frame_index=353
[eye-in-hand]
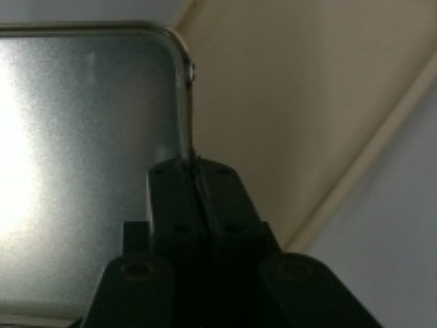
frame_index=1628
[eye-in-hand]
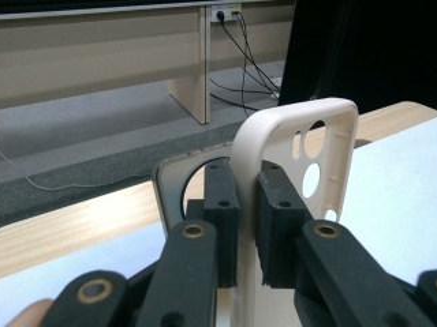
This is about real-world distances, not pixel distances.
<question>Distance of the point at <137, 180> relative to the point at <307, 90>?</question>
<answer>About 38.8 inches.</answer>
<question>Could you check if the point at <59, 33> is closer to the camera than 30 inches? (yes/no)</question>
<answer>No.</answer>
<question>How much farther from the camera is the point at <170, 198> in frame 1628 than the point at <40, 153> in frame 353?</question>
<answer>2.4 inches.</answer>
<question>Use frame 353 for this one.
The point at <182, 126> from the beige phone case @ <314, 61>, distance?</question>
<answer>About 3.0 inches.</answer>
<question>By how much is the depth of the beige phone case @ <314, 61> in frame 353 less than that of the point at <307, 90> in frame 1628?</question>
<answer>54.9 inches.</answer>
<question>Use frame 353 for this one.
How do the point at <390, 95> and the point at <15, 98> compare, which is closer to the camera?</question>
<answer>The point at <15, 98>.</answer>
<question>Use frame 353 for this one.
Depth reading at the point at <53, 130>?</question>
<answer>About 3.9 inches.</answer>
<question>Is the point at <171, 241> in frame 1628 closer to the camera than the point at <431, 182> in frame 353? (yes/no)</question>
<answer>Yes.</answer>
